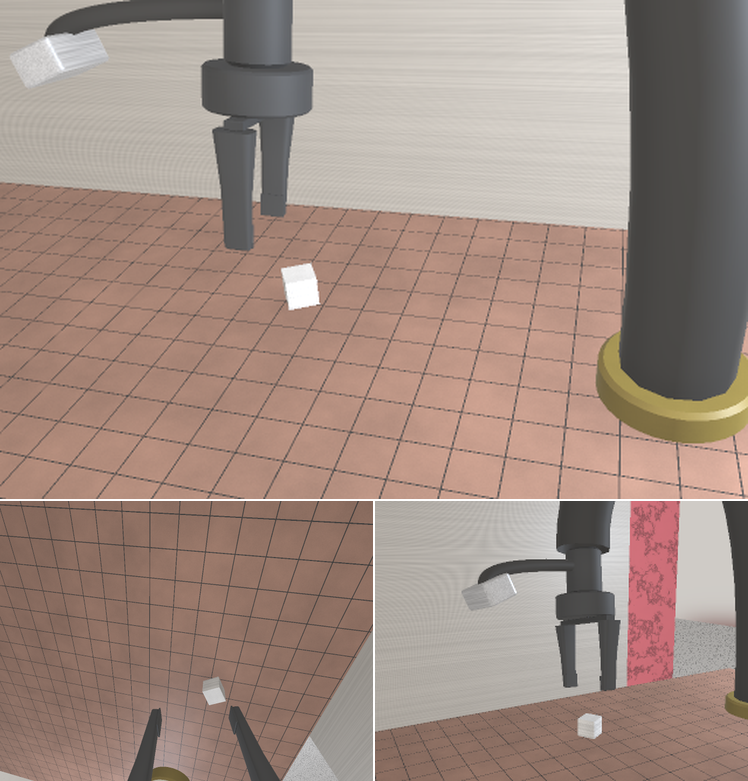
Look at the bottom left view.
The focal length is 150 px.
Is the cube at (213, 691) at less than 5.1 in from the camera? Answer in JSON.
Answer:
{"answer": false}
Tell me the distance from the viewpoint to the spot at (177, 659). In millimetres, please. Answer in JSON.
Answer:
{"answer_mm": 203}
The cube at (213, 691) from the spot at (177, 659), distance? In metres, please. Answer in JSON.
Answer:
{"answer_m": 0.06}
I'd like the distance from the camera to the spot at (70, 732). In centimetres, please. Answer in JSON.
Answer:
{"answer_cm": 31}
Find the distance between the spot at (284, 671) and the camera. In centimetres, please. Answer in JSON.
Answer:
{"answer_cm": 18}
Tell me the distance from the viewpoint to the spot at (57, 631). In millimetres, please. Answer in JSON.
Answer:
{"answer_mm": 219}
